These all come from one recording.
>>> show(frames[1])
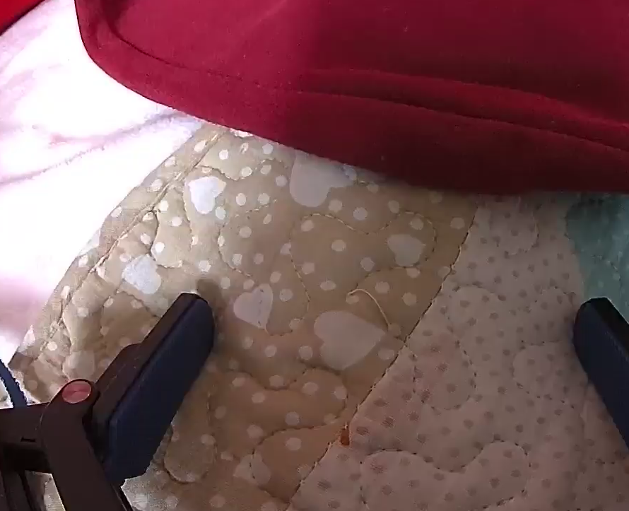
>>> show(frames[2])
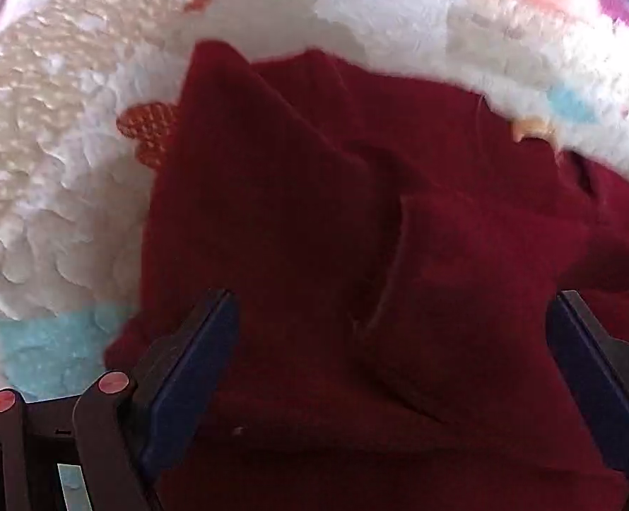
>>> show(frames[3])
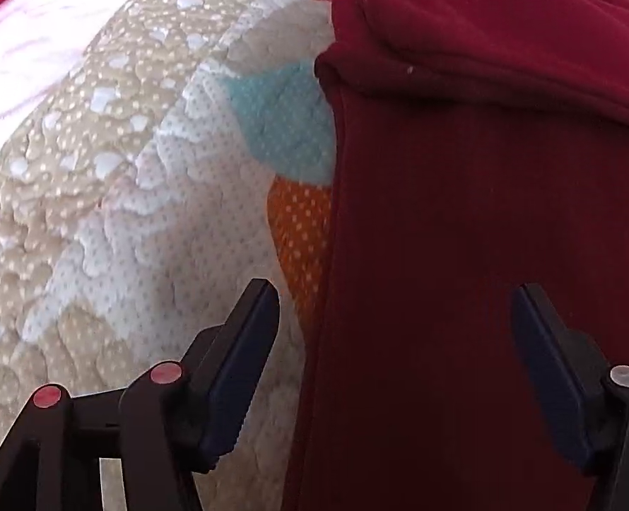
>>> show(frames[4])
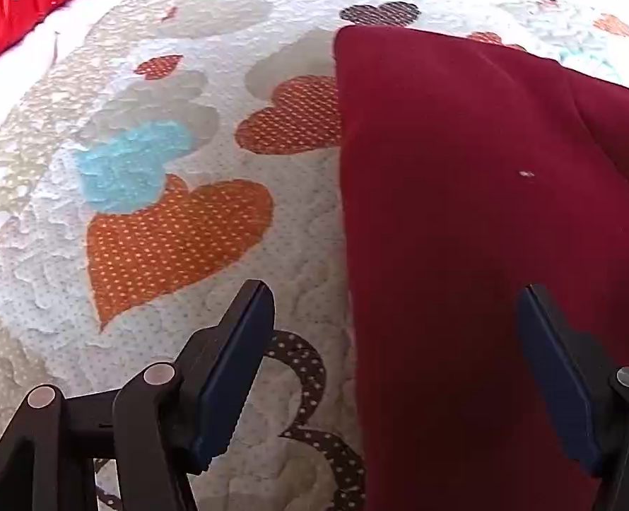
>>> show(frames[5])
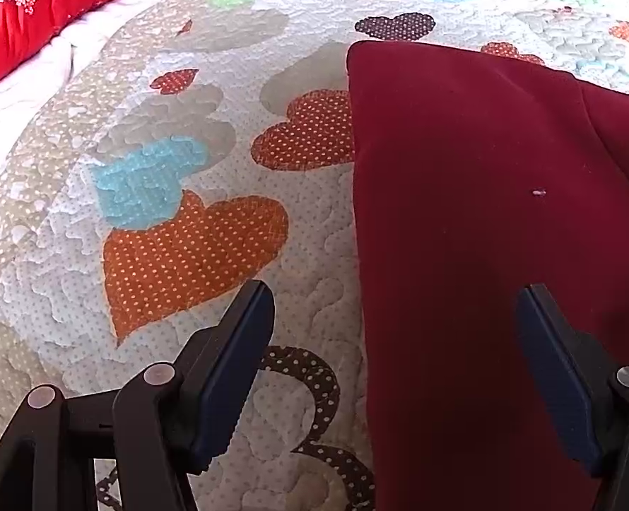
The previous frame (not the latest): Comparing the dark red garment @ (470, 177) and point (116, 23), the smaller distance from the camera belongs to the dark red garment @ (470, 177).
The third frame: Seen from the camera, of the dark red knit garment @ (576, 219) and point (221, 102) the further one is point (221, 102).
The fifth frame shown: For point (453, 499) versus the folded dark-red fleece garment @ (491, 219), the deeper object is the folded dark-red fleece garment @ (491, 219).
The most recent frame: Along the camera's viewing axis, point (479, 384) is 12.1 centimeters out.
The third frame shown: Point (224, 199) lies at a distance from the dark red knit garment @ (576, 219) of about 14.5 centimeters.
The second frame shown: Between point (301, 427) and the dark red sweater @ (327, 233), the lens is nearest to point (301, 427).
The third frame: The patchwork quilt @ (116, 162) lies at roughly 18.8 centimeters from the camera.
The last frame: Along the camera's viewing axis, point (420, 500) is 11.1 centimeters out.
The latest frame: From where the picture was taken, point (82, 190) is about 28.2 centimeters away.
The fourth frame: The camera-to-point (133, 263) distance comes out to 22.3 centimeters.
